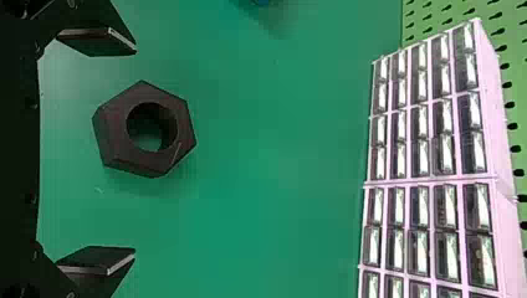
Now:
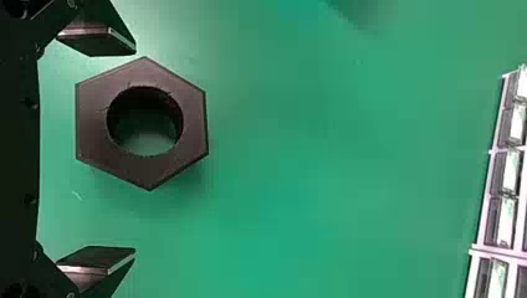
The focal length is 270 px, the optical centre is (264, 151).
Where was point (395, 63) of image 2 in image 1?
[303, 61]
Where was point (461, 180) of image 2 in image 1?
[354, 140]
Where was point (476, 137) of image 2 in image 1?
[360, 108]
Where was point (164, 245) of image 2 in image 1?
[167, 215]
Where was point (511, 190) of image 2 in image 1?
[382, 142]
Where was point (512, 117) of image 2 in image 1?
[379, 92]
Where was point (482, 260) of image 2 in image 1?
[370, 190]
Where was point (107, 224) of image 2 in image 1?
[123, 207]
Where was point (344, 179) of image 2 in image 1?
[280, 150]
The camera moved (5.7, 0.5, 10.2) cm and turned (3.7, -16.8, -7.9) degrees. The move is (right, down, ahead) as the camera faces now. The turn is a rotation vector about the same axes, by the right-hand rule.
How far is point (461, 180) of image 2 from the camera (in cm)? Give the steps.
Same point in image 1: (354, 140)
Lens distortion: small
Corrected for the turn = (354, 140) rotated by (-3.7, 16.8, 7.9) degrees = (454, 178)
Shift in x = 454 - 461 = -7 px, too small to triangulate
Estimated depth ≈ 40.4 cm
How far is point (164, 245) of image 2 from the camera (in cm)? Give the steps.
Same point in image 1: (167, 215)
Lens distortion: small
Corrected for the turn = (167, 215) rotated by (-3.7, 16.8, 7.9) degrees = (241, 221)
Shift in x = 241 - 164 = 77 px
Pixels from centre = 241 - 264 = -23 px
Depth = (focal length × move right - pixels from centre × move ahead) / shift = (270 × 5.7 - (-23) × 10.2) / 77 = (1539 - (-234.6)) / 77 = 1773.6 / 77 = 23.0 cm
